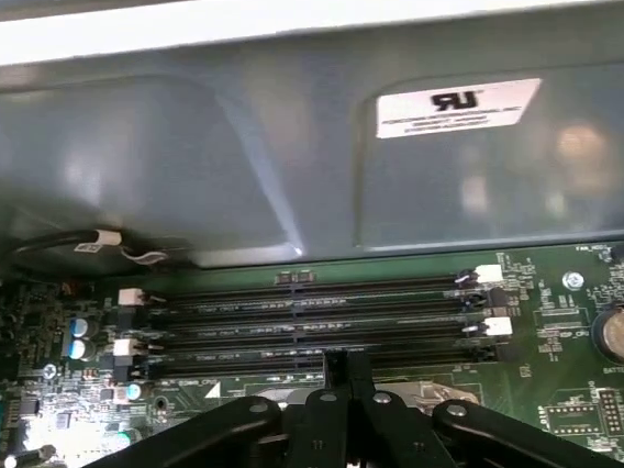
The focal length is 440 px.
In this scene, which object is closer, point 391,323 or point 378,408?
point 378,408

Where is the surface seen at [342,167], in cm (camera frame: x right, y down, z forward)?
(0.8, -1.7, 10.9)

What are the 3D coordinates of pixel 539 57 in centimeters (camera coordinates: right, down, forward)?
(3.8, -3.0, 7.2)

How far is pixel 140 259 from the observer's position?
17.9 centimetres

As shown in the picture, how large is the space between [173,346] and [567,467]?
15.0 centimetres

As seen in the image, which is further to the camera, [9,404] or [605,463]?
[9,404]

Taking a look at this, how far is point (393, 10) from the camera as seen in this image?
0.161 feet

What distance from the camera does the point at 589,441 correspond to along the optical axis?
165mm

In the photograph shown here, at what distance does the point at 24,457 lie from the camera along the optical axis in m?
0.17

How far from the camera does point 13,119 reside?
87mm

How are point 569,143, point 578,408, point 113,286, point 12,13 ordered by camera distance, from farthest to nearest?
1. point 113,286
2. point 578,408
3. point 569,143
4. point 12,13

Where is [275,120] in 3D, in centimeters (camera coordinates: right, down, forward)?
(-0.7, -2.3, 8.6)

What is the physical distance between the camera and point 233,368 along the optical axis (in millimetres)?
183

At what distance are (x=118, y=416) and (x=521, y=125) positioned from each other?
0.18 meters

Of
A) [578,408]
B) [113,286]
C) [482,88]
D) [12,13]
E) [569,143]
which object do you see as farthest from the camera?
[113,286]

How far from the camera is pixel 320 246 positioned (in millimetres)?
175

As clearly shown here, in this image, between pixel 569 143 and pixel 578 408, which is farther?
pixel 578 408

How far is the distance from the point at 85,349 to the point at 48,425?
0.118 feet

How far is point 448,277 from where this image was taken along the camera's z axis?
0.603 ft

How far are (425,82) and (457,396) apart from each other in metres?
0.14

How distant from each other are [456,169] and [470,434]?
0.213 feet

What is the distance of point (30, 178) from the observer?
11.3cm

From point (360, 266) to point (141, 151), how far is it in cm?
11.2
